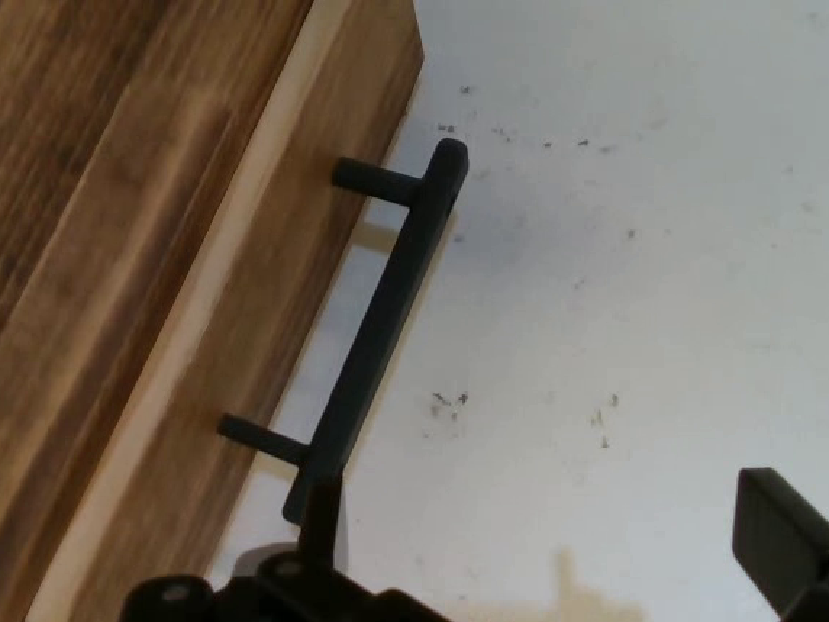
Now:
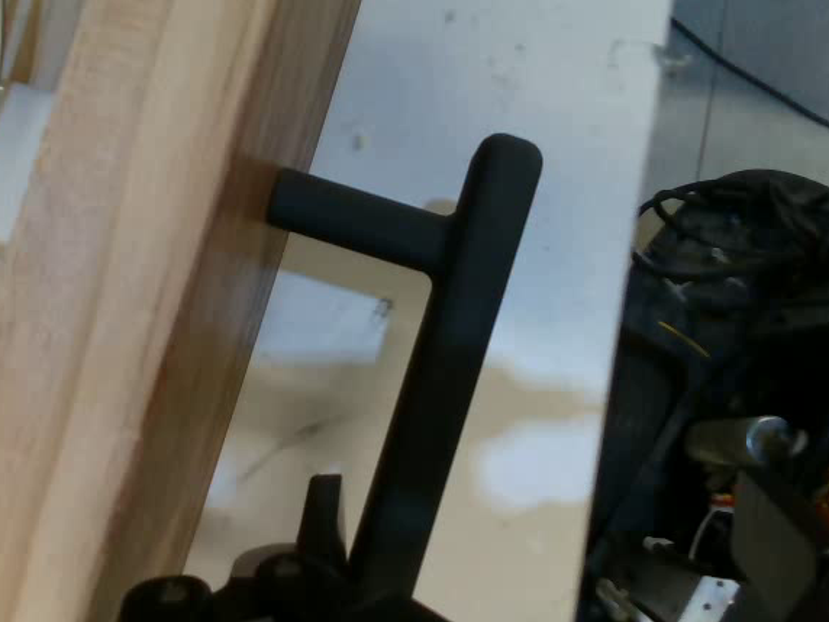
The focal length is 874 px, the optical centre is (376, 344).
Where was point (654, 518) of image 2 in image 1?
out of view
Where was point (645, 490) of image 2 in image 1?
out of view
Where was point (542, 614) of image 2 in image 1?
out of view
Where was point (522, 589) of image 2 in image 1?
out of view
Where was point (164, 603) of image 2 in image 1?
on the gripper
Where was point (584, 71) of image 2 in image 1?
out of view
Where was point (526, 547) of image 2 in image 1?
out of view
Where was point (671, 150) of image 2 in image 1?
out of view
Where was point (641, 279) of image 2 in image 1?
out of view
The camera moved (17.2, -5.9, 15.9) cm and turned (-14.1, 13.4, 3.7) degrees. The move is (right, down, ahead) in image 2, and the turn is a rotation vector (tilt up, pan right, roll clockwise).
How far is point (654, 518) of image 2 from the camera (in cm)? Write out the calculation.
Match in image 1: out of view, so can't triangulate
Depth by eye: about 92.8 cm
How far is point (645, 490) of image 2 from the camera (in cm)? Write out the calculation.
Match in image 1: out of view, so can't triangulate
Depth by eye: about 93.1 cm
